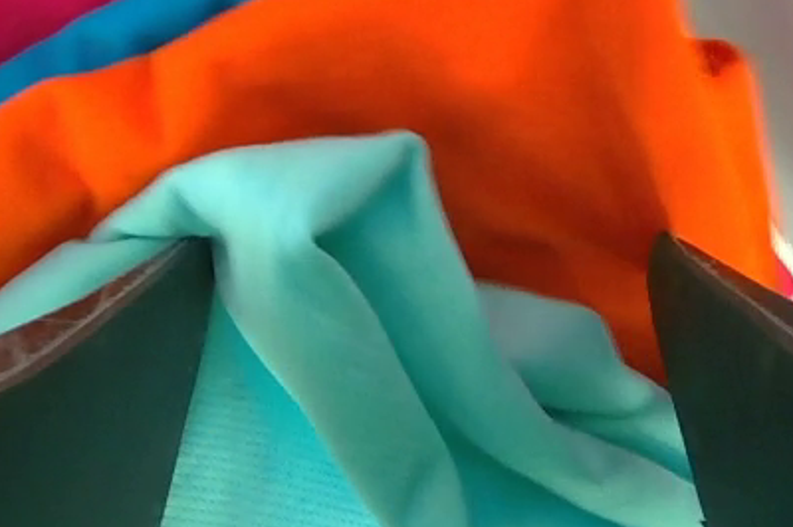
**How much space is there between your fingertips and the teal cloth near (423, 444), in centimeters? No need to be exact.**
about 3 centimeters

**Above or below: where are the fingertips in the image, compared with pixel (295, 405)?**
above

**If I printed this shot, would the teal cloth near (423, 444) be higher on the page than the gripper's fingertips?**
no

